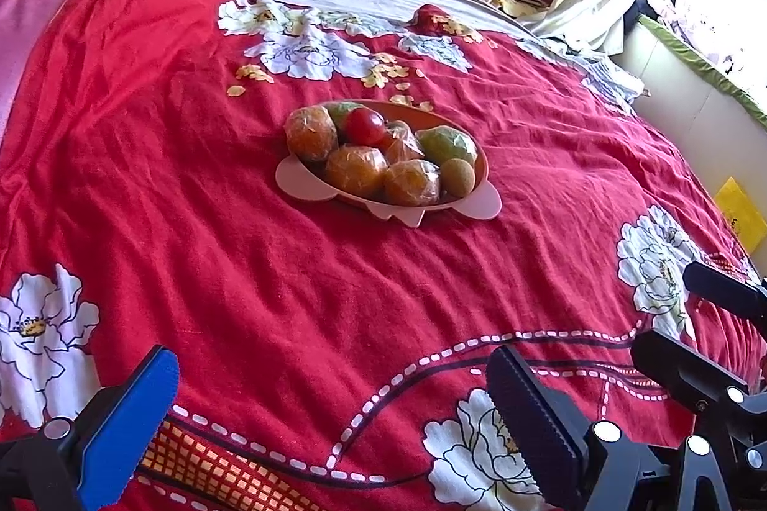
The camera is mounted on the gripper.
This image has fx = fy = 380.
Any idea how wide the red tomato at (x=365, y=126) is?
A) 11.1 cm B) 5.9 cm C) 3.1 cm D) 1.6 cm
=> C) 3.1 cm
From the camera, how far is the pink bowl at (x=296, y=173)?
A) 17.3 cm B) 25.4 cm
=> B) 25.4 cm
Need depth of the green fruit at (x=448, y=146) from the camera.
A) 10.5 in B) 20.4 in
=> A) 10.5 in
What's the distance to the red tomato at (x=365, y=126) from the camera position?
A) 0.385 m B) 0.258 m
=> B) 0.258 m
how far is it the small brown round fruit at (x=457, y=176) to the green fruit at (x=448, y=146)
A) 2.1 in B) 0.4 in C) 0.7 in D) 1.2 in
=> D) 1.2 in
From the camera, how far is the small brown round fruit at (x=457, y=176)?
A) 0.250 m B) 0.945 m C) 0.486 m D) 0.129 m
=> A) 0.250 m
